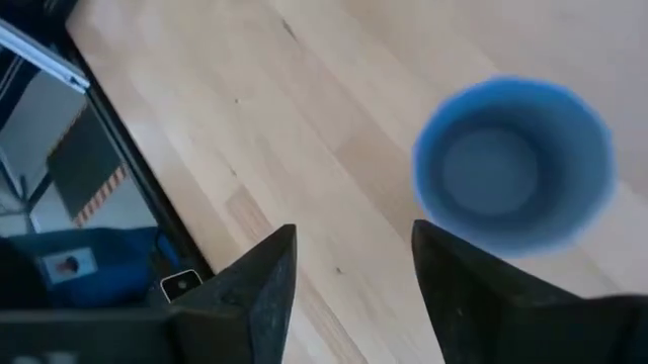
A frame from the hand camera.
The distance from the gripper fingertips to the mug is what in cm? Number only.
17.4
